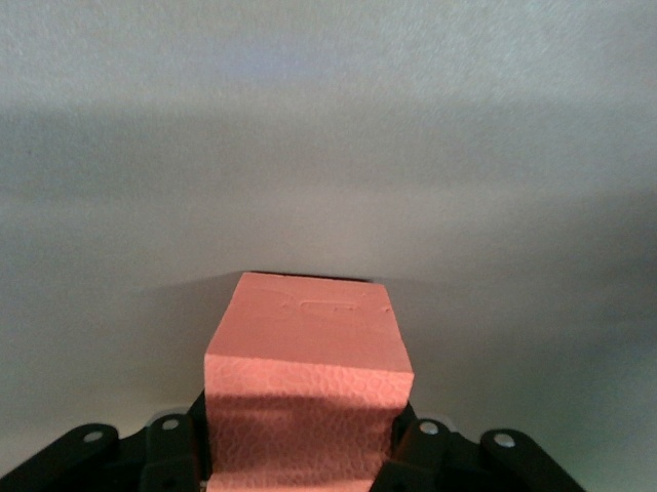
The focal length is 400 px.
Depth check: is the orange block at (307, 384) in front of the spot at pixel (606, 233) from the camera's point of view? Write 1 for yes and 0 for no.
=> 1
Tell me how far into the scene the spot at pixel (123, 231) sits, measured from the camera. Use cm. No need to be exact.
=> Estimated at 15 centimetres.
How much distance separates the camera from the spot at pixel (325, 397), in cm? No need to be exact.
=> Estimated at 11 centimetres.
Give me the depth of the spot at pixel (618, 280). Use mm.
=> It's 186 millimetres away.
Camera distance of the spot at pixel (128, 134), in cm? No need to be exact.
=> The camera is 14 centimetres from the spot at pixel (128, 134).
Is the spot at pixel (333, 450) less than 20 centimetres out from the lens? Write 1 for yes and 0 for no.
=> 1
